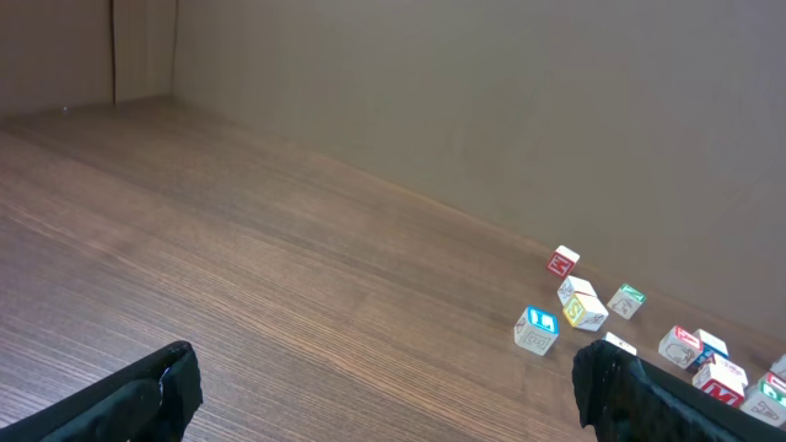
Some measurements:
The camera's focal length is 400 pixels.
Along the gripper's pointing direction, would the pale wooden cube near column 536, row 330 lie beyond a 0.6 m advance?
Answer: no
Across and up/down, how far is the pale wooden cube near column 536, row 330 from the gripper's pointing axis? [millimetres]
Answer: 136 to the right and 188 down
